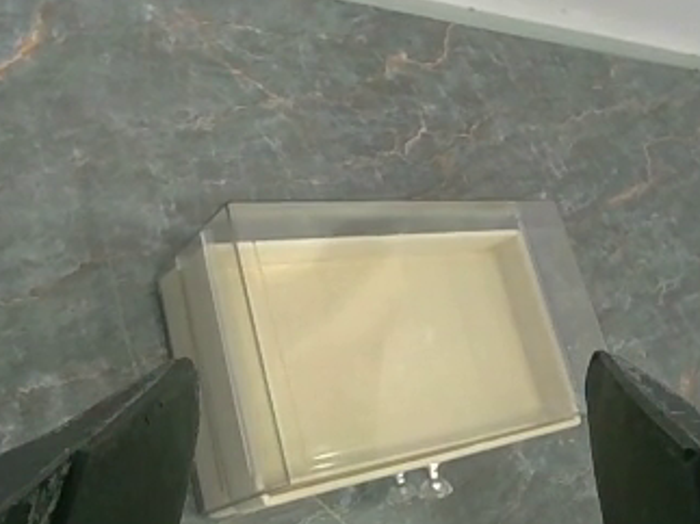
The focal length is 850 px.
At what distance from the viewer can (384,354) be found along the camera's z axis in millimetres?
498

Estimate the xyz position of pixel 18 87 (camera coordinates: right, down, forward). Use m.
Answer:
(-0.186, -0.098, 0.488)

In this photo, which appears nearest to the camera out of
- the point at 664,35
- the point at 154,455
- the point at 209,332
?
the point at 154,455

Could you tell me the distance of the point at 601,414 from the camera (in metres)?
0.135

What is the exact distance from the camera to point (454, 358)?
0.525 m

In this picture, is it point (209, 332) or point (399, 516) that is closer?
point (209, 332)

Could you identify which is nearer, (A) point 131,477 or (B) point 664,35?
(A) point 131,477

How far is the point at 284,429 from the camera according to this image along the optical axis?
0.446 metres

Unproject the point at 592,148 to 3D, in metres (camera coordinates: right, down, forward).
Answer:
(0.220, -0.103, 0.761)

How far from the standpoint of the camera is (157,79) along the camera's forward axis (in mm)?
540

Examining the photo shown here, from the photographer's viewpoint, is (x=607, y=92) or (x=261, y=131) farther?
(x=607, y=92)

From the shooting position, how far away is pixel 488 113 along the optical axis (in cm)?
70.0

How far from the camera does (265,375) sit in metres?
0.400

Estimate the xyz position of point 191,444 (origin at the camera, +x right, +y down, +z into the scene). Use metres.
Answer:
(-0.027, 0.031, 0.147)

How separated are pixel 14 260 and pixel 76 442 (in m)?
0.375

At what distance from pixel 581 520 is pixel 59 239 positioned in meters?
0.393

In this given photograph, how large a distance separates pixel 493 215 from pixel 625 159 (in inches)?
12.37

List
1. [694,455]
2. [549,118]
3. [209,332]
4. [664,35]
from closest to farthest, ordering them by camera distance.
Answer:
1. [694,455]
2. [209,332]
3. [549,118]
4. [664,35]

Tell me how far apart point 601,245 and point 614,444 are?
61.2cm

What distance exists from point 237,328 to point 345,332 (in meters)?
0.093

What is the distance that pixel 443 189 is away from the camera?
2.093 ft

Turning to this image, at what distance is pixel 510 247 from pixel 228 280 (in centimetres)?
22.3

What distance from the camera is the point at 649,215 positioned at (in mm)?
769
